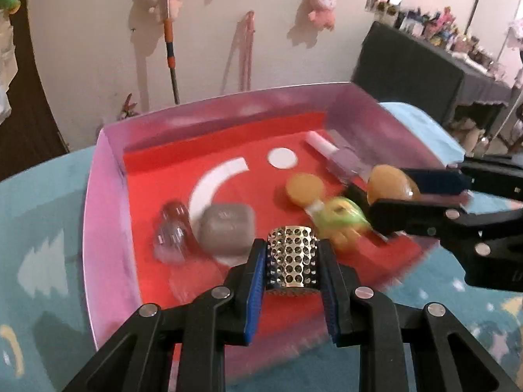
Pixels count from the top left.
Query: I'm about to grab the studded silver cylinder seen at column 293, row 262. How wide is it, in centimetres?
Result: 2.3
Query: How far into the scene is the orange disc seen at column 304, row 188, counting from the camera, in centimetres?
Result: 23.2
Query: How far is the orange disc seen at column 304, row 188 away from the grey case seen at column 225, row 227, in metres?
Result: 0.085
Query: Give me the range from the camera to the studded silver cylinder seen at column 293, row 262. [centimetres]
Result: 10.2
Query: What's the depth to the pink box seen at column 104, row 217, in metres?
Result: 0.149
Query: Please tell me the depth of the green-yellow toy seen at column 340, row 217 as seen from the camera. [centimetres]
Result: 19.3
